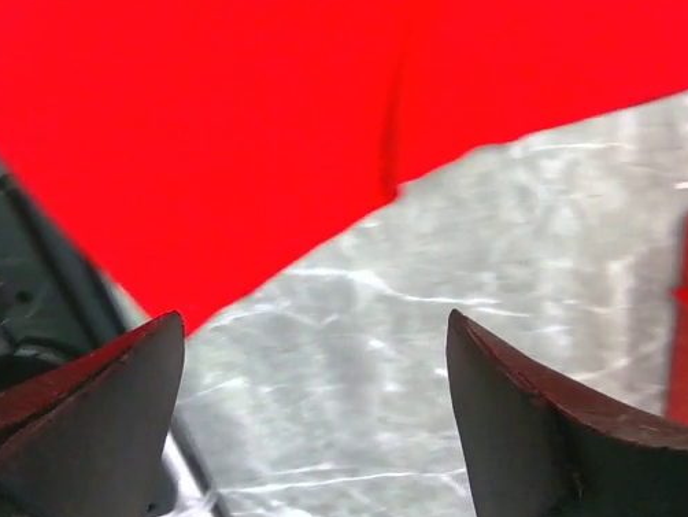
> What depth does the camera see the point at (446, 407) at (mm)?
The depth is 306 mm.
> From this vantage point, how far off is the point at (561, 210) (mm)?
Roughly 258 mm.
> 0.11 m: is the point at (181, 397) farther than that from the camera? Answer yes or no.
Yes.
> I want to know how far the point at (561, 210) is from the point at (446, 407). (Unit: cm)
roughly 12.6 cm
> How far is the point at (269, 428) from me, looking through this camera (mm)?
I'd estimate 295 mm.
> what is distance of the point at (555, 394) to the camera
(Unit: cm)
8.9 cm from the camera.
